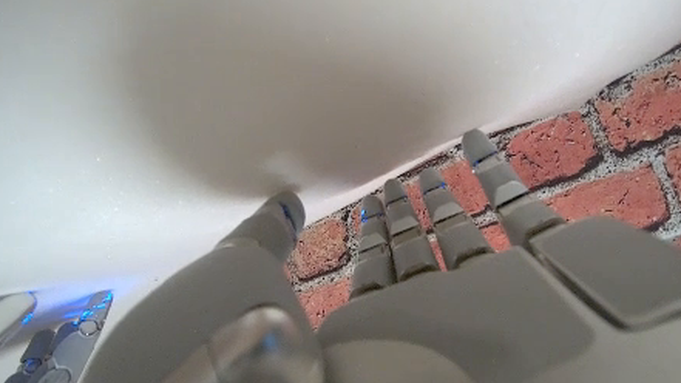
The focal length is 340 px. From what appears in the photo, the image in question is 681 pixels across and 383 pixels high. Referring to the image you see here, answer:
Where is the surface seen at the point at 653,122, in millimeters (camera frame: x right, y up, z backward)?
(297, 60, -303)

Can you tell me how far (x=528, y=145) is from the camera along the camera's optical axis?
13.74 inches

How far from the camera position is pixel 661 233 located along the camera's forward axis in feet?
0.99

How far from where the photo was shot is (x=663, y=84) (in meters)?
0.30

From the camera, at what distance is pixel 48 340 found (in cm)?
25.9

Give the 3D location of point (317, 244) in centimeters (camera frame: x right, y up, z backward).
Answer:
(-2.9, -6.5, -46.4)

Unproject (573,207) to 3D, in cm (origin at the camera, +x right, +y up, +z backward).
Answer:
(23.7, -1.5, -33.1)

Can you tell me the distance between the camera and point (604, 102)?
1.046 ft

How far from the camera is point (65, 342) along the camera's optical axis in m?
0.26

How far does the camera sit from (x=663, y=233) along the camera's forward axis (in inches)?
11.81

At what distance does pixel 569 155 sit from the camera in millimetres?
333

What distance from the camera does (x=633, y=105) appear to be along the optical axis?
30.9cm
